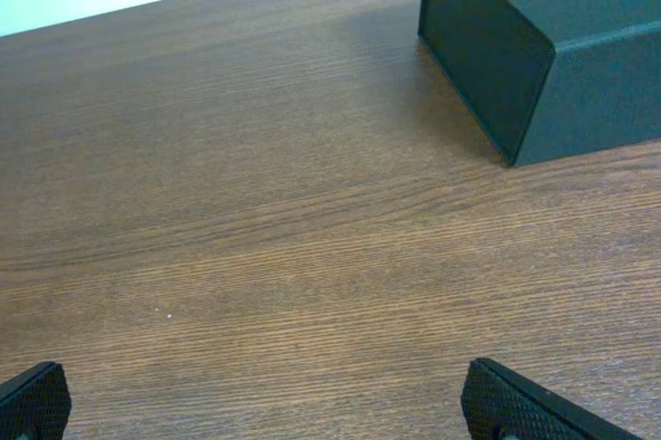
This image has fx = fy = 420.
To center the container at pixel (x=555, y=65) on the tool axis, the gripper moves 14.8 cm to the right and 5.6 cm up.
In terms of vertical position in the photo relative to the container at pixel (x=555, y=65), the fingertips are further down.
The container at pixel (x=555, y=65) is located 22.5 cm from the end effector's fingertips.
